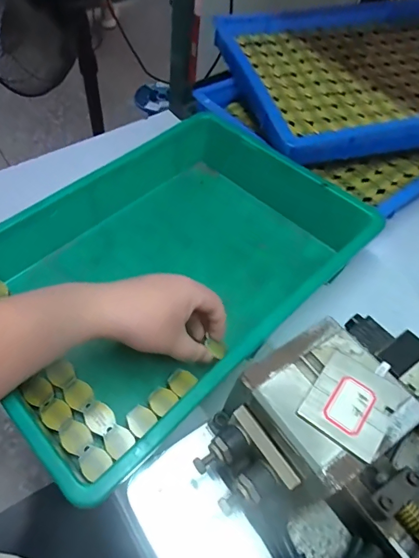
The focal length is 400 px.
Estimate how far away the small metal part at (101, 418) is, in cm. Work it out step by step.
Edge pixels: (89, 404), (111, 428)
Physical span: about 3.1 cm
Apparent span = sqrt((111 - 89)^2 + (428 - 404)^2) = 33 px
Depth = focal length * physical span / apparent span = 400 * 3.1 / 33 = 37.6 cm
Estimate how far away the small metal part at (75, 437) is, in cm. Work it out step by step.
Edge pixels: (61, 425), (85, 449)
Physical span: about 3.1 cm
Apparent span = sqrt((85 - 61)^2 + (449 - 425)^2) = 34 px
Depth = focal length * physical span / apparent span = 400 * 3.1 / 34 = 36.5 cm
